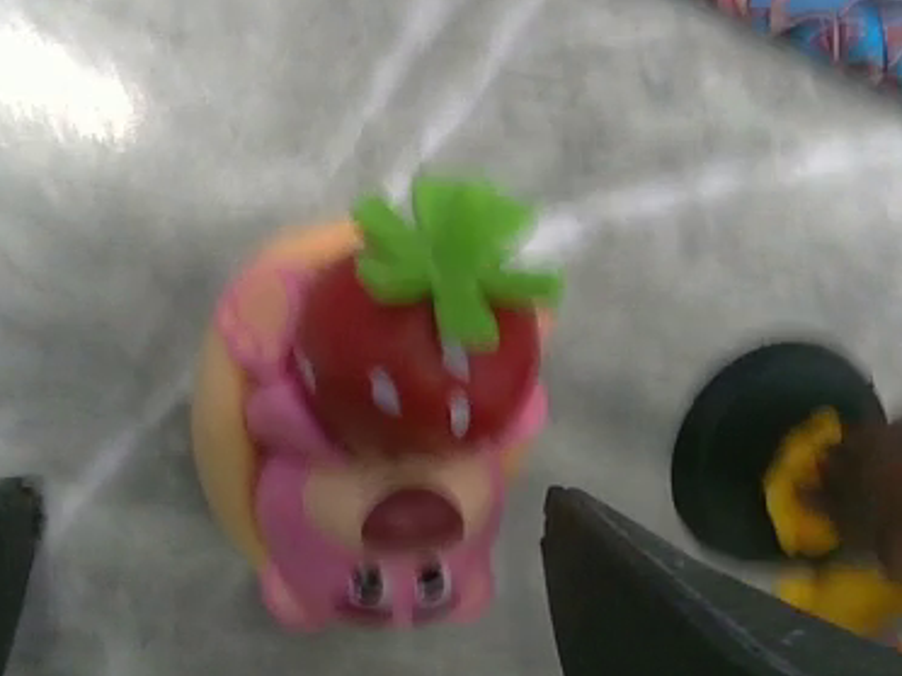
<question>Is the fingertip distance to the strawberry-capped pink bear seen at (374, 410) shorter than 0.098 m? Return a boolean.</question>
<answer>true</answer>
